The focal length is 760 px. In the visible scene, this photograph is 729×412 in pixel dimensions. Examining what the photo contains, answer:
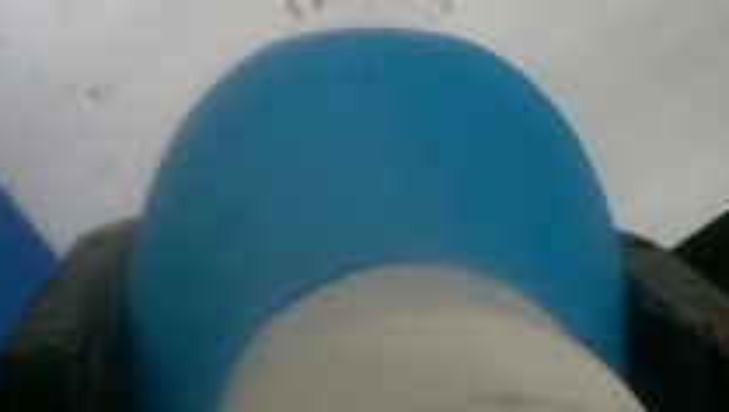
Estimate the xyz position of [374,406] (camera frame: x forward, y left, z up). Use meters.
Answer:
(0.054, -0.001, -0.014)

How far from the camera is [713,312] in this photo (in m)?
0.084

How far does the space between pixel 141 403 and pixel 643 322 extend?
57 millimetres

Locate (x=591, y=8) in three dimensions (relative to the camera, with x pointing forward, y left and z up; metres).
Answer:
(0.423, -0.120, 0.106)

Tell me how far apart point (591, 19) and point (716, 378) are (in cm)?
37.7

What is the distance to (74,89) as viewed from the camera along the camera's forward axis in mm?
402

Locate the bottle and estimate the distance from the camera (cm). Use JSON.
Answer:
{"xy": [367, 172], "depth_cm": 7.7}

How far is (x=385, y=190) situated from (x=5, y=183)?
1.272 ft

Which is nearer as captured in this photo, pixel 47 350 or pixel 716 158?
pixel 47 350

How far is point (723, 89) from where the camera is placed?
0.437 meters

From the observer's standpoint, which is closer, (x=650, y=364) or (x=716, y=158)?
(x=650, y=364)

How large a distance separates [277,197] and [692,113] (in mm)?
409

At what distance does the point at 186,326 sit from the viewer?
3.04 inches

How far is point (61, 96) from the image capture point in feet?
1.319

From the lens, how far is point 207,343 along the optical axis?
75 mm

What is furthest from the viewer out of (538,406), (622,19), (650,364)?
(622,19)

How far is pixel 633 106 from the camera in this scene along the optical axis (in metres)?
0.433

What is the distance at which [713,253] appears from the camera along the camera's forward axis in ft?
1.721
